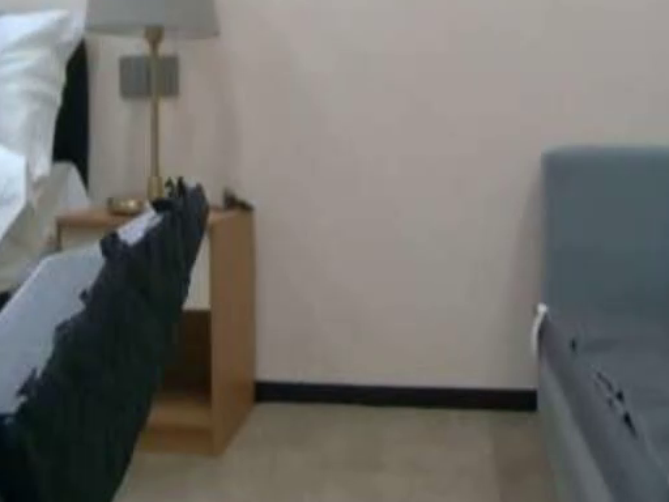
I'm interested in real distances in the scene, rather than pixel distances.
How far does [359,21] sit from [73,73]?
0.829 metres

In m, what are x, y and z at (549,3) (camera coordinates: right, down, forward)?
(0.603, -0.521, 1.692)

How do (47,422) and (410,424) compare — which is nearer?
(47,422)

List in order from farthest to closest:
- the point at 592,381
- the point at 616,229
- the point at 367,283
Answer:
the point at 367,283
the point at 616,229
the point at 592,381

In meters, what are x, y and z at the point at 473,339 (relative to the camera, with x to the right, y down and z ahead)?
(0.408, 0.191, 1.817)

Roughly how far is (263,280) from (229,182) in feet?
0.782

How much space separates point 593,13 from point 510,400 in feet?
2.830

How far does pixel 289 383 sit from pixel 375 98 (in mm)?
679

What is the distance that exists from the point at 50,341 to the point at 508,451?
5.331 ft

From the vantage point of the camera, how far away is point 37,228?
1.495m

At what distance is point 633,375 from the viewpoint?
98.0 cm

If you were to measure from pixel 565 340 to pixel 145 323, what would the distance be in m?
1.188

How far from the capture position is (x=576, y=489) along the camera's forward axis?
1.029 m

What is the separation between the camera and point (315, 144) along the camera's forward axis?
1.860 meters

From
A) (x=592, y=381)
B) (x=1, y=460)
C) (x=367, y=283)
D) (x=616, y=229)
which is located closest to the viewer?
(x=1, y=460)

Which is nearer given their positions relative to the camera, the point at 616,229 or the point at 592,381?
the point at 592,381

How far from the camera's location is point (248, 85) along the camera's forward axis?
6.171 feet

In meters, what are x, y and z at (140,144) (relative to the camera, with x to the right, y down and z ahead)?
(-0.561, -0.239, 1.946)

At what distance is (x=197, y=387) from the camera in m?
1.795

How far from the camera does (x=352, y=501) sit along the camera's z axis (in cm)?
140.5

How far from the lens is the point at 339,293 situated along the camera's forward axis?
1.879 metres

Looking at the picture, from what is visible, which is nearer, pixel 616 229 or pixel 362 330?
pixel 616 229

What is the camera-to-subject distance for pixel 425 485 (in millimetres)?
1461
